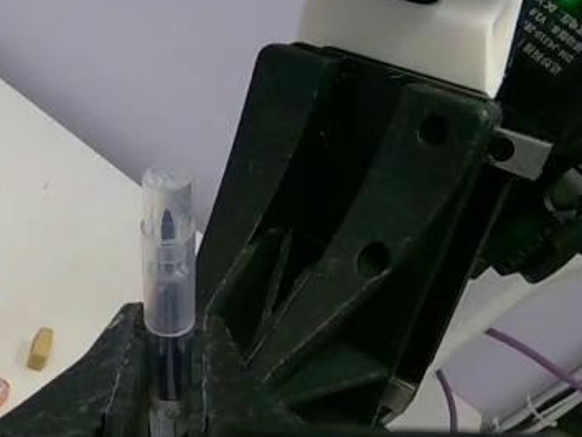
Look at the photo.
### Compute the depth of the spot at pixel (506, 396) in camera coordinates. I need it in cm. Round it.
87 centimetres

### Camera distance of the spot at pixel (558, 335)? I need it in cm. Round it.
82 centimetres

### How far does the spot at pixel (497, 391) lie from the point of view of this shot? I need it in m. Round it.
0.87 metres

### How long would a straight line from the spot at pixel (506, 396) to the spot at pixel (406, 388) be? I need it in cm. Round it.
75 centimetres

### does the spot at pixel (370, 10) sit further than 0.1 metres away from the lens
yes

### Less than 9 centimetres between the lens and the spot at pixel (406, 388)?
no

